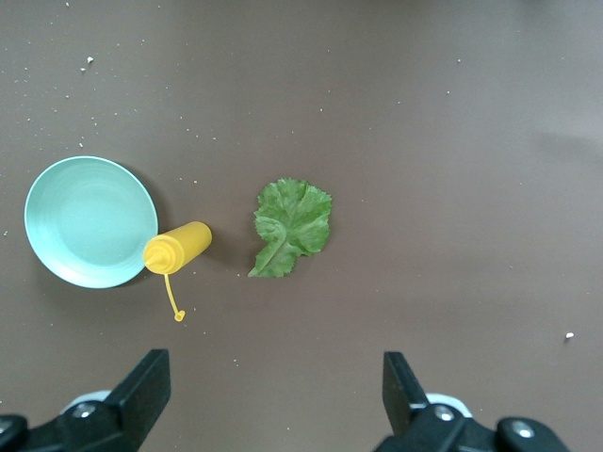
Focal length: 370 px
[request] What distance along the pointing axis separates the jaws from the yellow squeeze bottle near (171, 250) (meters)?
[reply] 0.252
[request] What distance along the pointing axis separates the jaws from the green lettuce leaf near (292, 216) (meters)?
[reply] 0.390
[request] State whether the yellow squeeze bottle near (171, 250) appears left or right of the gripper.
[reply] left
